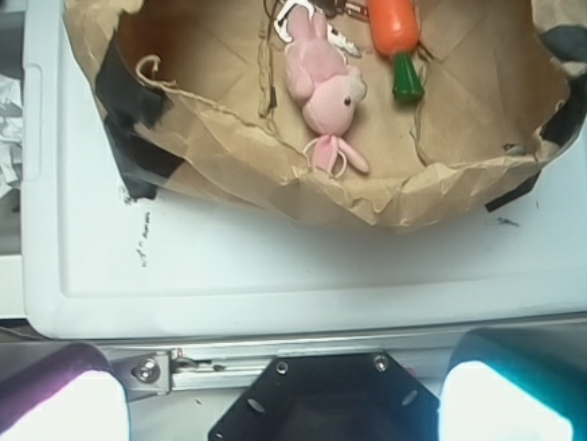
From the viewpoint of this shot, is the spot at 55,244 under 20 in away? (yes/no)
yes
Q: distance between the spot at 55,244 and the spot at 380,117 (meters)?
0.231 m
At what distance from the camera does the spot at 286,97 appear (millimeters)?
287 mm
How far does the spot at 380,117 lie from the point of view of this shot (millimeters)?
292 mm
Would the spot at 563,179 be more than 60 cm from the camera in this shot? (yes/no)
no
